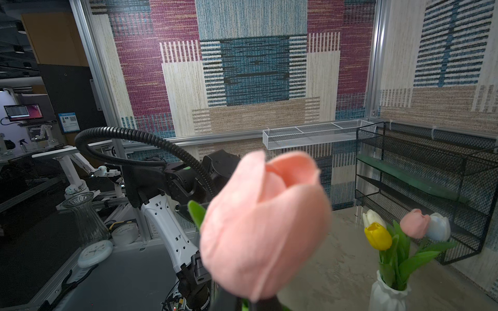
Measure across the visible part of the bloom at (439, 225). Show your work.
Physical size ≈ 4.1 cm
Opposite edges: (436, 240), (442, 216)
Size in the image = √((442 − 436)² + (240 − 216)²) = 25 px
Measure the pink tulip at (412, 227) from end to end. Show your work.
Physical size ≈ 4.0 cm
Opposite edges: (407, 235), (421, 214)
Size in the image = √((421 − 407)² + (235 − 214)²) = 25 px
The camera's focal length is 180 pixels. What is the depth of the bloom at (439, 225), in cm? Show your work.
Distance = focal length × physical size ÷ size in the image = 180 × 4.1 ÷ 25 = 29.5 cm
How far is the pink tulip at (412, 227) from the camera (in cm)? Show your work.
Distance = focal length × physical size ÷ size in the image = 180 × 4.0 ÷ 25 = 28.8 cm
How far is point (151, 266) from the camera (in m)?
0.647
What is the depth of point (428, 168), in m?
0.593
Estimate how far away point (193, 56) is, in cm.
62.1
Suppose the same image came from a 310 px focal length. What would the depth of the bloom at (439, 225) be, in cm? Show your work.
Distance = focal length × physical size ÷ size in the image = 310 × 4.1 ÷ 25 = 50.8 cm
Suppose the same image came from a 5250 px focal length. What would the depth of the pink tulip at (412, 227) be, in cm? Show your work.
Distance = focal length × physical size ÷ size in the image = 5250 × 4.0 ÷ 25 = 840.0 cm
